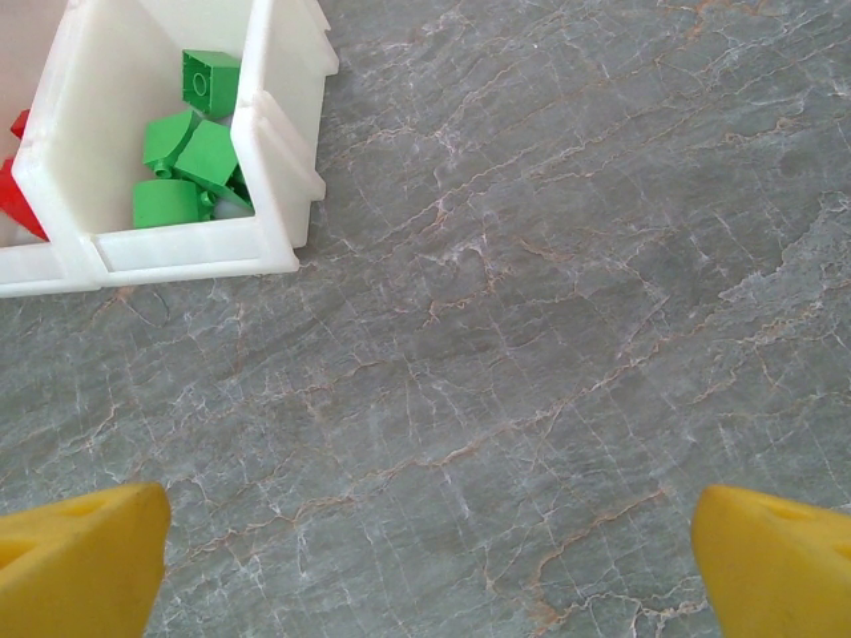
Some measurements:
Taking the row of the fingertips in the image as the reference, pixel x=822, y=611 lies below it.
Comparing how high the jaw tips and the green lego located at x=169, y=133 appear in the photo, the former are lower.
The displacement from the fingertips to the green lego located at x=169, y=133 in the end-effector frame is 5.9 inches to the left, 1.5 inches up and 9.4 inches forward.
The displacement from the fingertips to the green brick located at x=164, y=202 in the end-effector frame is 5.7 inches to the left, 0.2 inches up and 8.3 inches forward.
